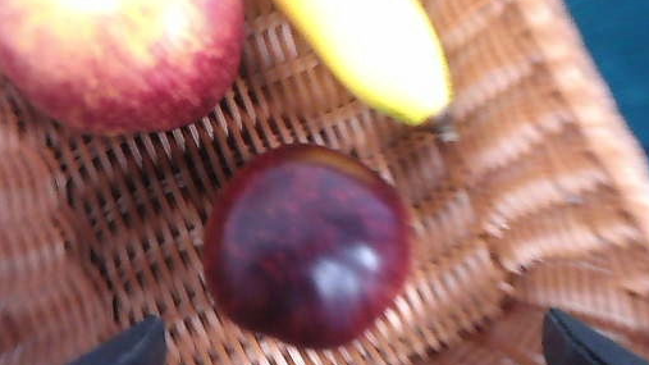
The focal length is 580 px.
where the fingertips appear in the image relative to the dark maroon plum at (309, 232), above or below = Below.
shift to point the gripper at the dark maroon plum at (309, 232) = Left 1.3 centimetres; up 0.7 centimetres.
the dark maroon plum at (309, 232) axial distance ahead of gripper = 3.4 centimetres.
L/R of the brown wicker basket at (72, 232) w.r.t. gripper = Left.
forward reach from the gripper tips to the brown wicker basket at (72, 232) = 7.3 centimetres.
